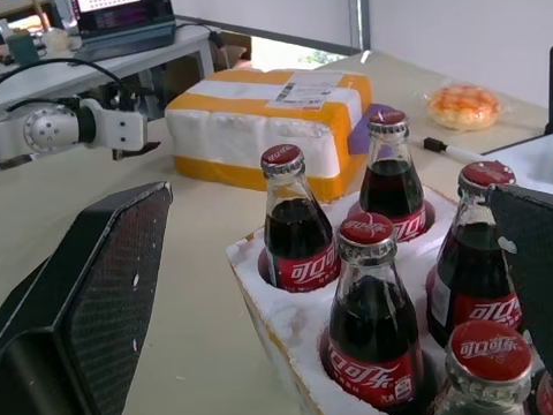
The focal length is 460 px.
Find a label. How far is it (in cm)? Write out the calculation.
Pixel: (385, 385)
Opposite edges: (332, 371), (414, 380)
Size in the image = sqrt((414 - 332)^2 + (380 - 371)^2) = 82 px
True size: about 4.1 cm
Distance from the camera = focal length * true size / size in the image = 460 * 4.1 / 82 = 23.0 cm
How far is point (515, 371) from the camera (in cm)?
13.9
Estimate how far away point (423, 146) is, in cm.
58.2
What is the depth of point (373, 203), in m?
0.314
